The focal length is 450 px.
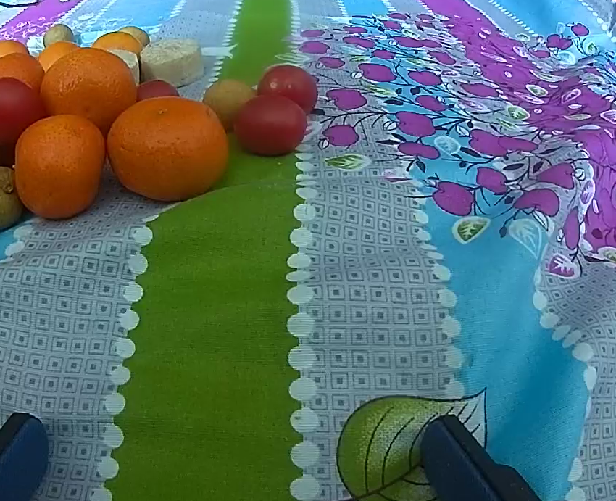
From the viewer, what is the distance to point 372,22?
1.092 ft

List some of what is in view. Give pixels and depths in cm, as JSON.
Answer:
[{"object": "floral striped bedsheet", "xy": [217, 273], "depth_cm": 13.0}]

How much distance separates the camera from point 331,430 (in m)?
0.10

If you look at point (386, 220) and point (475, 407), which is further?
point (386, 220)

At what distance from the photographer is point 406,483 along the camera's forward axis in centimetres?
9.7

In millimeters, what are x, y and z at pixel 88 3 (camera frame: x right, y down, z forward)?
(-214, -265, 370)

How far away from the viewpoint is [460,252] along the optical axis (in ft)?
0.47

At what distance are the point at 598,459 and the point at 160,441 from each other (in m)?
0.12

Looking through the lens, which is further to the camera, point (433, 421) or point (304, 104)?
point (304, 104)

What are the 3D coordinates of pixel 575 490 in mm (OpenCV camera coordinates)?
(75, 60, 91)

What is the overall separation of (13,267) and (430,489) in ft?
0.45

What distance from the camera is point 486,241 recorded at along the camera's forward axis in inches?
5.64

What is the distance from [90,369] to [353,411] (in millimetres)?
70

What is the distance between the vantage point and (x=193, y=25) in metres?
0.31

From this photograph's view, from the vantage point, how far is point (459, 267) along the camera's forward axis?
13.7 centimetres

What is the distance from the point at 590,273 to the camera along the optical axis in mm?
149

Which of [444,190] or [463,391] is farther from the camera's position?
[444,190]

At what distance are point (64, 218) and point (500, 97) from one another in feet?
0.85
